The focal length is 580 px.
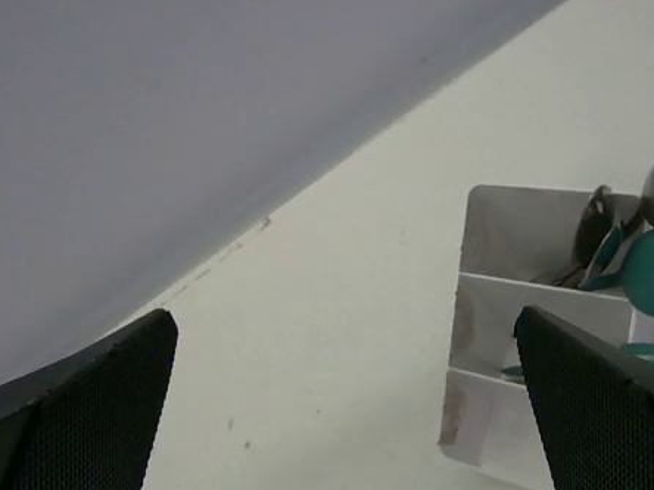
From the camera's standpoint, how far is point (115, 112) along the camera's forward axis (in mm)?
504

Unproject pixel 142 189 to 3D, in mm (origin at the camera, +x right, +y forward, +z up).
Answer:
(-180, 572, 55)

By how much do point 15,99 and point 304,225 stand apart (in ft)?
0.872

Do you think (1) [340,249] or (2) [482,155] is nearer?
(2) [482,155]

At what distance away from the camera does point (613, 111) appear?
45.0 centimetres

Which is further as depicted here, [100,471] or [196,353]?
[196,353]

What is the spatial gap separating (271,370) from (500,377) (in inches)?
8.92

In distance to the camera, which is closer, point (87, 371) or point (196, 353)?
point (87, 371)

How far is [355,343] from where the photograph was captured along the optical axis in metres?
0.477

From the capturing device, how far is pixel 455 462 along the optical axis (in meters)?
0.394

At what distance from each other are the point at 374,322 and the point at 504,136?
7.70 inches

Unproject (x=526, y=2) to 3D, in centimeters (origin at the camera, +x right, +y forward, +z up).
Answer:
(19.6, 55.4, 23.8)

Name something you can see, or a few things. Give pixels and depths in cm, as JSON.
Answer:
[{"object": "white container", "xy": [491, 303], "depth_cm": 34.0}]

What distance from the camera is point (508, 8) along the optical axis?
55.7cm

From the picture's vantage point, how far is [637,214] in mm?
269

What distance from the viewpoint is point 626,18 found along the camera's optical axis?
1.582ft

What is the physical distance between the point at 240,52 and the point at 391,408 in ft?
1.055

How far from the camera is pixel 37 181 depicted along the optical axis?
0.528 m
